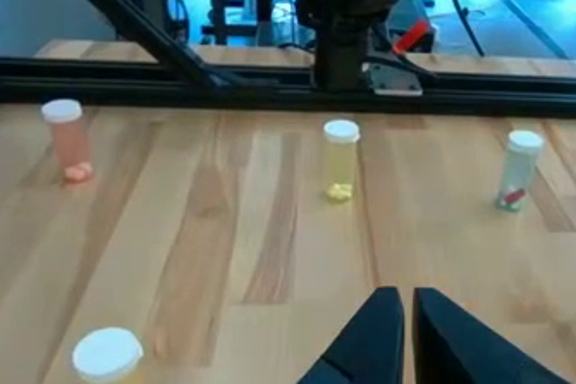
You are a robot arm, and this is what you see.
The distance from the fingertips to the pink bottle near (x=61, y=111) is forty-one centimetres.
The distance from the fingertips to the small yellow vial near (x=343, y=131) is thirty-two centimetres.
